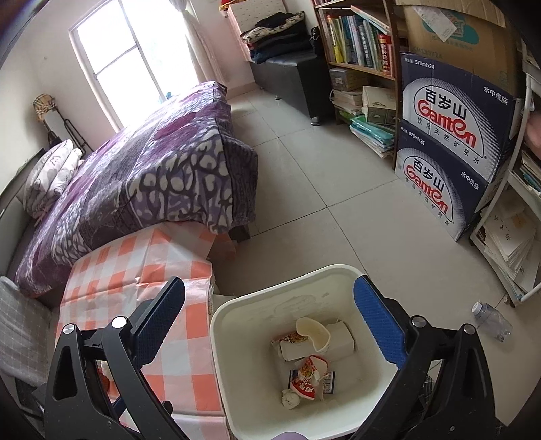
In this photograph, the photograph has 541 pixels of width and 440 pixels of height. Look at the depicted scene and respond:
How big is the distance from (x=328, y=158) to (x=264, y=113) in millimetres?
801

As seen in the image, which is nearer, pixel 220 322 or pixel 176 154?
pixel 220 322

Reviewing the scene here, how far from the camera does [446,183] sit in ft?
1.410

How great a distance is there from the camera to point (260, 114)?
1.407 m

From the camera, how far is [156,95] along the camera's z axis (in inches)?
73.92

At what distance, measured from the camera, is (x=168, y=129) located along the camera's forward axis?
626 mm

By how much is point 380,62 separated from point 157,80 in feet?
7.716

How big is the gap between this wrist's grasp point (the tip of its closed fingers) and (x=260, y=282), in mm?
471

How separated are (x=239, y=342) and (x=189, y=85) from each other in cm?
256.6

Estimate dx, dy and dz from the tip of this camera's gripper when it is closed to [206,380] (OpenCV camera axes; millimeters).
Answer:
(-87, 177, 80)

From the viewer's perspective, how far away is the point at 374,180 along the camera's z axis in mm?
706

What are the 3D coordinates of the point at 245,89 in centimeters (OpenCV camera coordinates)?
(-27.8, -148.1, 201.4)

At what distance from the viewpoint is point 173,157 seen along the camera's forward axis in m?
0.452

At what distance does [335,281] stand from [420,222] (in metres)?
0.470

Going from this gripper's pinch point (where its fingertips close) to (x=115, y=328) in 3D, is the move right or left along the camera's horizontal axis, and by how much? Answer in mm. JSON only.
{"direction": "left", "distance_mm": 61}

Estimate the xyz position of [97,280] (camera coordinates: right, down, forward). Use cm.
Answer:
(-43.3, 14.9, 37.3)

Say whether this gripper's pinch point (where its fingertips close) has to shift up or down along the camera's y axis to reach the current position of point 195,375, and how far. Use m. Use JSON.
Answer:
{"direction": "down", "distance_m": 0.176}

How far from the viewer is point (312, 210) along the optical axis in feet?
2.293

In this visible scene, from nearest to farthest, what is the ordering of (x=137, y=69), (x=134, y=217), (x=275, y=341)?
1. (x=275, y=341)
2. (x=134, y=217)
3. (x=137, y=69)

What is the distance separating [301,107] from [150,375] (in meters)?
1.274

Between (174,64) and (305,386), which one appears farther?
(174,64)

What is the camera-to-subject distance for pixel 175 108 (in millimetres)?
897

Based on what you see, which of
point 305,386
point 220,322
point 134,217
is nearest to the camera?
point 220,322

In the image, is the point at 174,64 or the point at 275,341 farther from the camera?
the point at 174,64

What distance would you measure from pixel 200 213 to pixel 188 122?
342 mm

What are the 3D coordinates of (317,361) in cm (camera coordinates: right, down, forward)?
(9.5, 28.5, 34.7)

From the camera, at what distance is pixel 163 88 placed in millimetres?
1847
